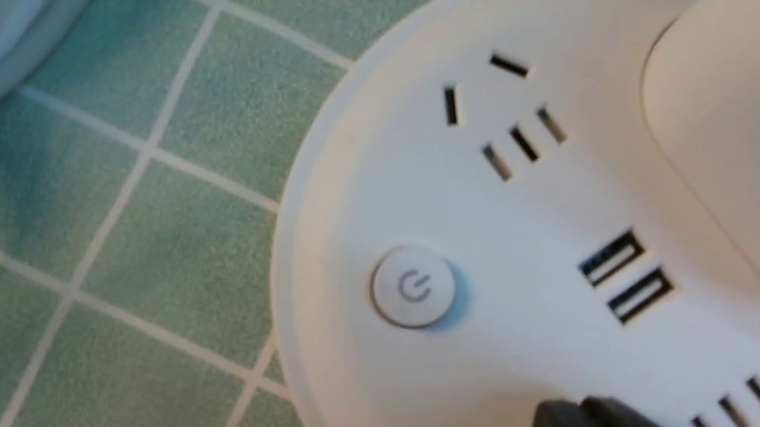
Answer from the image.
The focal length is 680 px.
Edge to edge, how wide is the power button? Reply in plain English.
1.5 centimetres
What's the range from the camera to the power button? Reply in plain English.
Somewhere near 12.6 centimetres.
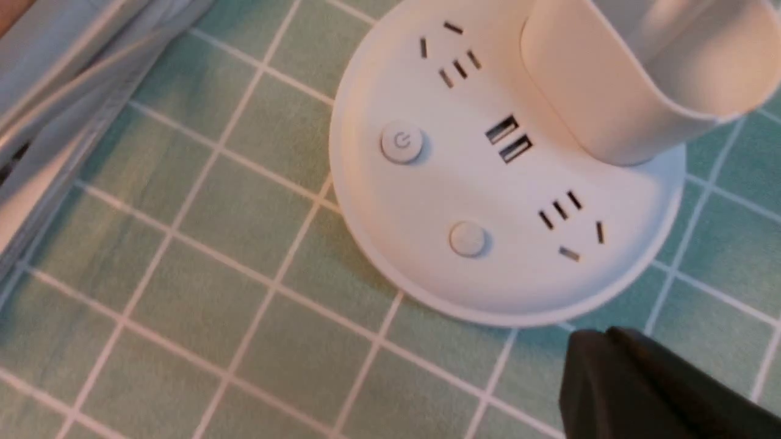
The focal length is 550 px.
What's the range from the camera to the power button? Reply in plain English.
Somewhere near 20.1 centimetres.
